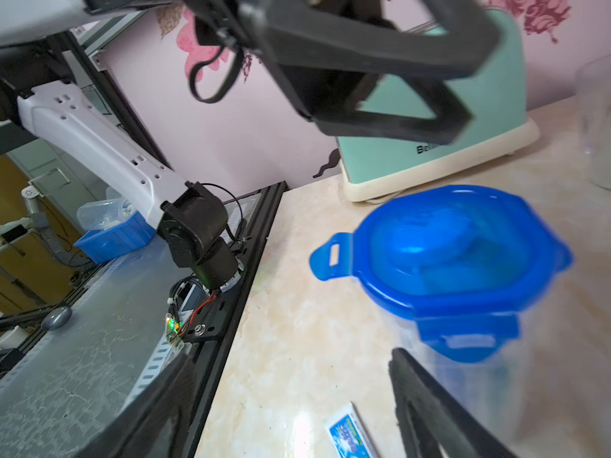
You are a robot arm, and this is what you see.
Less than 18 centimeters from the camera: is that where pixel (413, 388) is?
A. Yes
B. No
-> A
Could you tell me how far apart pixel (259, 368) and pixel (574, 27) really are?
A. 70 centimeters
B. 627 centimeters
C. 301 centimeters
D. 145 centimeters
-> A
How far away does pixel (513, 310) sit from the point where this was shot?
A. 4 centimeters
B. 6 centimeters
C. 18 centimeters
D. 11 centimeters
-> D
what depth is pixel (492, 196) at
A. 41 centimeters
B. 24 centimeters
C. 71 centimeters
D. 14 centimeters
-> D
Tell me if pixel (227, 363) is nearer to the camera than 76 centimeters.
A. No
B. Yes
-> B
